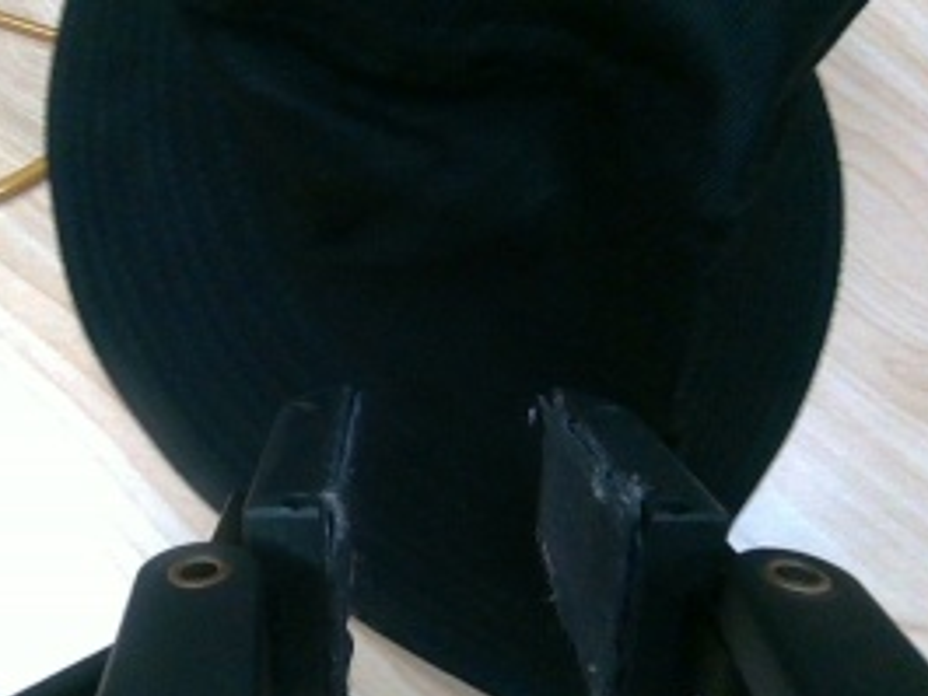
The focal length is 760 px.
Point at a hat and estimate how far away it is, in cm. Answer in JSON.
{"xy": [334, 162], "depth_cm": 13.8}
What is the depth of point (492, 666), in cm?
20.5
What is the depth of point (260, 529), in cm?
7.5
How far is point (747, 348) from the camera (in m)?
0.23
